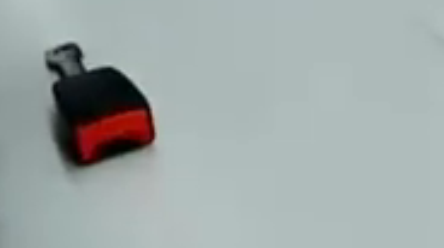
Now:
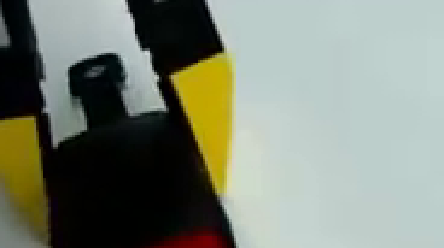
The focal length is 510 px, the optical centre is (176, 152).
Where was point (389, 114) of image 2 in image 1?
[234, 62]
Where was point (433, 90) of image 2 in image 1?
[262, 49]
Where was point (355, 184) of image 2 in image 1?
[212, 94]
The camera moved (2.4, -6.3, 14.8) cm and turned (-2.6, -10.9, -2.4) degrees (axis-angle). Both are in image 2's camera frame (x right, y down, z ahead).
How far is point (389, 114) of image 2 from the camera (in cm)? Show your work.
In image 1: (234, 62)
Lens distortion: too large to triangulate
Depth: about 20.1 cm
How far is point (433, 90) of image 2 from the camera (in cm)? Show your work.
In image 1: (262, 49)
Lens distortion: too large to triangulate
Depth: about 20.8 cm
